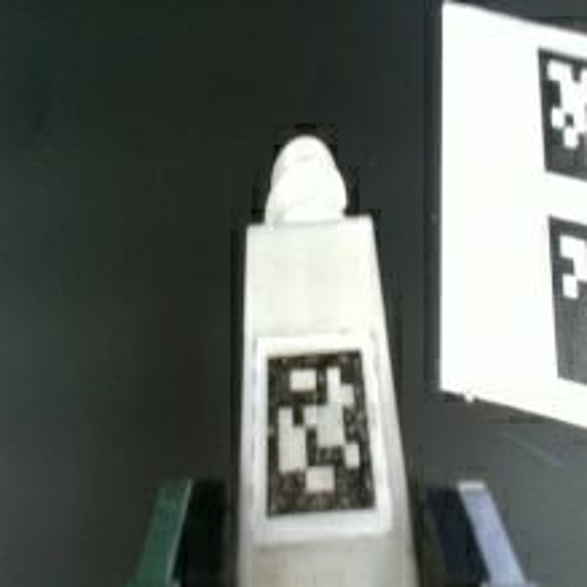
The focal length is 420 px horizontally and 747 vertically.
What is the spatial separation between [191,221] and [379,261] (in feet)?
0.296

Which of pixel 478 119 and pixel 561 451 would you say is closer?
pixel 561 451

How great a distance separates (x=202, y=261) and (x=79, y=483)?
2.87 inches

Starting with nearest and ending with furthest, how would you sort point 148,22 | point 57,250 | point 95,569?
point 95,569
point 57,250
point 148,22

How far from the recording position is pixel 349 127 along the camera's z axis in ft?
0.711

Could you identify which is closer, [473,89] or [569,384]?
[569,384]

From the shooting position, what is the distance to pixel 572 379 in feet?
0.617

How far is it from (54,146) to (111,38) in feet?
0.144

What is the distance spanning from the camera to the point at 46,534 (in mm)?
171

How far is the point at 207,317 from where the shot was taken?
0.192 metres

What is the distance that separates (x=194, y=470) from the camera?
17.7 cm

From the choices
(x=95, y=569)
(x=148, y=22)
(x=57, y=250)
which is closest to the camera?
(x=95, y=569)

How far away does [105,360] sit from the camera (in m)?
0.187

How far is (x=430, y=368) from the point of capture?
18.8 cm

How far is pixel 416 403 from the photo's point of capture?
185 millimetres

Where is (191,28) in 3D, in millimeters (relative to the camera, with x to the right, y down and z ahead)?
(-55, -81, 230)

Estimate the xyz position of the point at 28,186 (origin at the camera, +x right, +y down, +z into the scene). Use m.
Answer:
(-0.128, -0.029, 0.206)

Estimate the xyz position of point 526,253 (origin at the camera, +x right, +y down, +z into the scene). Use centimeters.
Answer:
(11.1, -1.1, 20.2)

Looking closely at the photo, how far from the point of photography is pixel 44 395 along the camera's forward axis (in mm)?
183

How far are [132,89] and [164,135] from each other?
2.4cm

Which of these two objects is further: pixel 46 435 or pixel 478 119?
pixel 478 119

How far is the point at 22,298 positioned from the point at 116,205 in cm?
4.6

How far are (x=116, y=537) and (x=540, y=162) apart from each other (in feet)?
0.722
